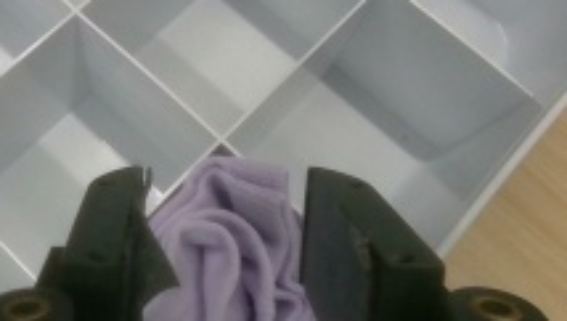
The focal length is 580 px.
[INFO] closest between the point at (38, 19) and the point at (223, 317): point at (223, 317)
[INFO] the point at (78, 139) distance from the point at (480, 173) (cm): 14.0
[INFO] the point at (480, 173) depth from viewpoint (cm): 19.4
